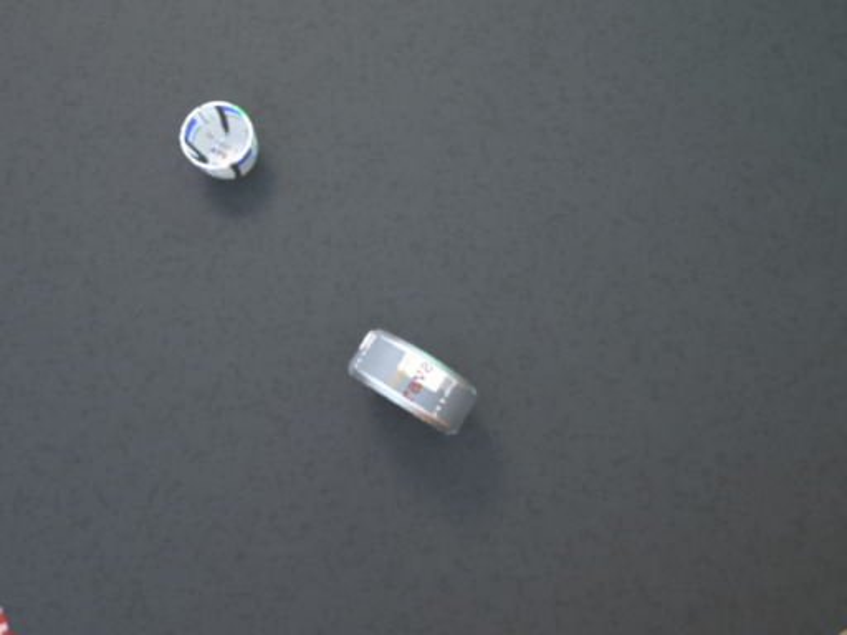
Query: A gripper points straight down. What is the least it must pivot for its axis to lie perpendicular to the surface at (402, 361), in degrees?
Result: 13°
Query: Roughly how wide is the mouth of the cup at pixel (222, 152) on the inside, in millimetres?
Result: 50 millimetres
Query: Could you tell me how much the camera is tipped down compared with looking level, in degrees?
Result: 80°
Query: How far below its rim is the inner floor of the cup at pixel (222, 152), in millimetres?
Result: 35 millimetres
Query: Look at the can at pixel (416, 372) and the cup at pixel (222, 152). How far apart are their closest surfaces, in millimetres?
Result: 164 millimetres
